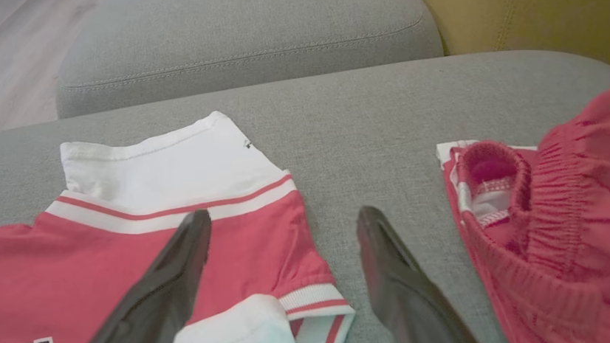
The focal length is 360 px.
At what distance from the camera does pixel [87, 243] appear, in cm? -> 20.1 cm
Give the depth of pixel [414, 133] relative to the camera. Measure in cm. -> 26.7 cm
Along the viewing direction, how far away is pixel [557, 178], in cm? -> 15.6 cm
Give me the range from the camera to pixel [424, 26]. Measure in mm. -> 501 mm
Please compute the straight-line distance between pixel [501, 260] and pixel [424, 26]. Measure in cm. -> 42.3 cm
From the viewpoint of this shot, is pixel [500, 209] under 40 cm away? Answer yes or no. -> yes
